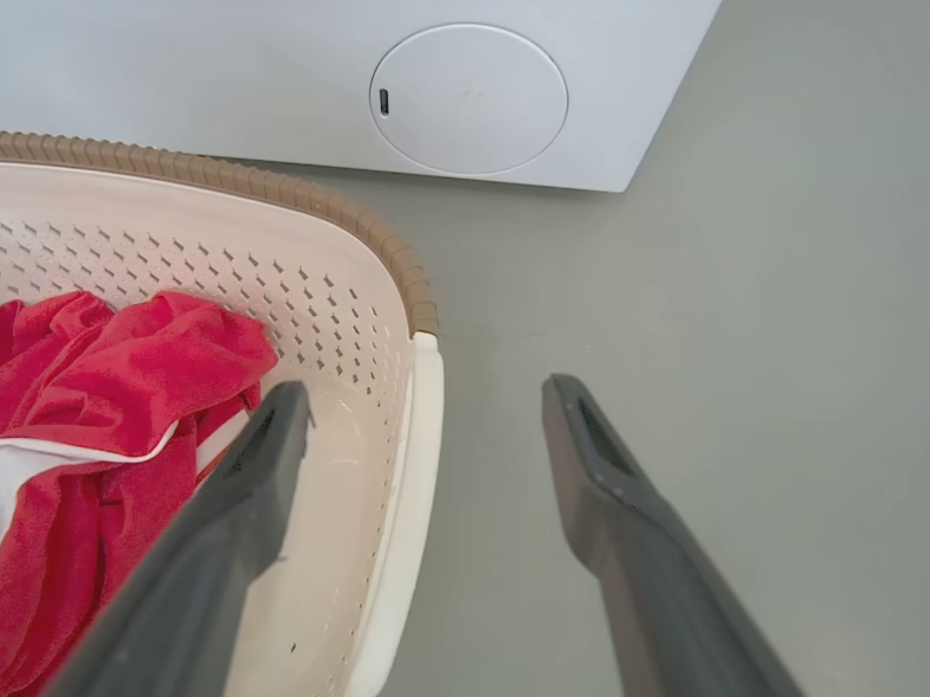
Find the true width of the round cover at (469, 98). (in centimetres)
Approximately 10.0 cm.
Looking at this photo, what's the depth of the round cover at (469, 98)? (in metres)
Roughly 0.289 m from the viewpoint.
